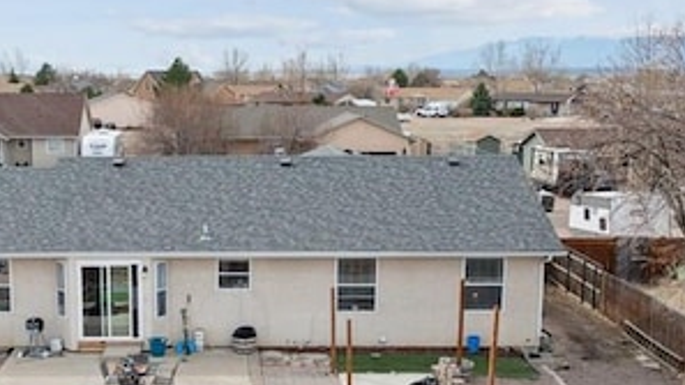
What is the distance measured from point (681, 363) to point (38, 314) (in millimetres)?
13284

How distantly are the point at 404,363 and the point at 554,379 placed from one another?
116 inches

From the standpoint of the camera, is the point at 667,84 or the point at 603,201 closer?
the point at 667,84

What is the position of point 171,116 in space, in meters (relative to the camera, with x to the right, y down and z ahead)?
(-9.19, -4.11, 55.48)

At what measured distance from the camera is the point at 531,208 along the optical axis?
23093mm

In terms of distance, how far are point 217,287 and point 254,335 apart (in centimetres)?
130

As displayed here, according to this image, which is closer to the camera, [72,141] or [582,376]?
[582,376]

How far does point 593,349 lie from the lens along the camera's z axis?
2315 cm

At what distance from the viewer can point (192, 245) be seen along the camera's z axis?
21.6 m

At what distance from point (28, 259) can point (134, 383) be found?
4.61 metres

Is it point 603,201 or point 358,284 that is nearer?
point 358,284

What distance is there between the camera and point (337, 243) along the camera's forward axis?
2197 cm

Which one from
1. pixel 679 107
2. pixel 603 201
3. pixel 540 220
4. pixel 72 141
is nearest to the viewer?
pixel 679 107

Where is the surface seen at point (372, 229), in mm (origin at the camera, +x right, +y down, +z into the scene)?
(623, 801, 22395)

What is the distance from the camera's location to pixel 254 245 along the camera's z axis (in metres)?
21.7

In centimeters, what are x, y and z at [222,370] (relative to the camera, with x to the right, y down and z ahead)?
(-238, 353, 2029)

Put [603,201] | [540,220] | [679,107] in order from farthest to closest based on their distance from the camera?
[603,201], [540,220], [679,107]

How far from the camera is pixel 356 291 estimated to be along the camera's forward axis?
22.2 metres

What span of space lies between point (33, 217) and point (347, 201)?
6946 millimetres

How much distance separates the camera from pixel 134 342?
2156cm

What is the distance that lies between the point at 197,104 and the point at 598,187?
2314 centimetres

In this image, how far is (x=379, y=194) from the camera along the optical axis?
928 inches

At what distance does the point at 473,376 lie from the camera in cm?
2051
